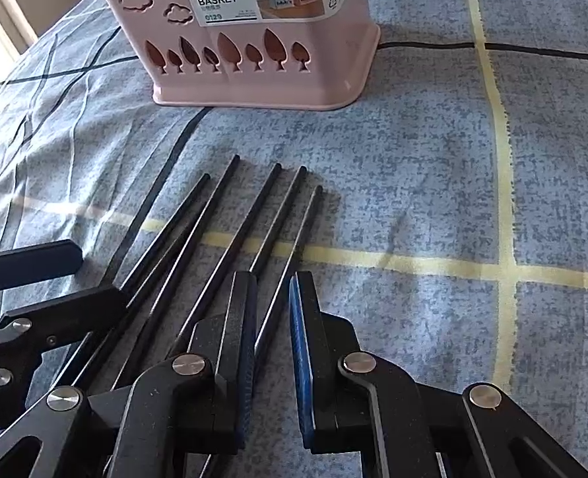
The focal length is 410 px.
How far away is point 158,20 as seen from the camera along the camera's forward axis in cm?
19.8

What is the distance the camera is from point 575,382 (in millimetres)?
109

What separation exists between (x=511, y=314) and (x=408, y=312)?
1.51 inches

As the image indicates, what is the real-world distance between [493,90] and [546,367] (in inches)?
5.71

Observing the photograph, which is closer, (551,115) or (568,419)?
(568,419)

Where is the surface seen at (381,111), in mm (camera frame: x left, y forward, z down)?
(-46, 198, -64)

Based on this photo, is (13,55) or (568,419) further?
(13,55)

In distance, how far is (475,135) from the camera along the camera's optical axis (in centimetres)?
17.5

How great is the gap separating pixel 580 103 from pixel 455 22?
109 millimetres

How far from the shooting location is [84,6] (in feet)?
1.55

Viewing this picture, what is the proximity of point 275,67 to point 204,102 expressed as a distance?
0.196 feet

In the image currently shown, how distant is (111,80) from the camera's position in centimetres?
29.0

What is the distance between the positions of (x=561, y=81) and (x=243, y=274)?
20.3 centimetres

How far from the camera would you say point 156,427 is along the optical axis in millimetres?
65

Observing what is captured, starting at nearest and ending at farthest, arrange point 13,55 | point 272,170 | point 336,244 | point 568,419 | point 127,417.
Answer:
point 127,417, point 568,419, point 336,244, point 272,170, point 13,55

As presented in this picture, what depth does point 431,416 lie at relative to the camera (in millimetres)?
73

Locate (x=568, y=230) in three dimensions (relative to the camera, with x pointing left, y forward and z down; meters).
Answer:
(-0.112, 0.139, 0.000)

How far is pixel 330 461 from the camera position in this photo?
119 mm

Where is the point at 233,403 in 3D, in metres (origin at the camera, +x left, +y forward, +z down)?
(0.012, 0.076, 0.033)

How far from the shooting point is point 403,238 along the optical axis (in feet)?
0.52

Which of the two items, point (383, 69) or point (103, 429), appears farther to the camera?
point (383, 69)

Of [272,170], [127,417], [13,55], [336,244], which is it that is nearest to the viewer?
[127,417]

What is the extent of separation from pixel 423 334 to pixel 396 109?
11.8 cm
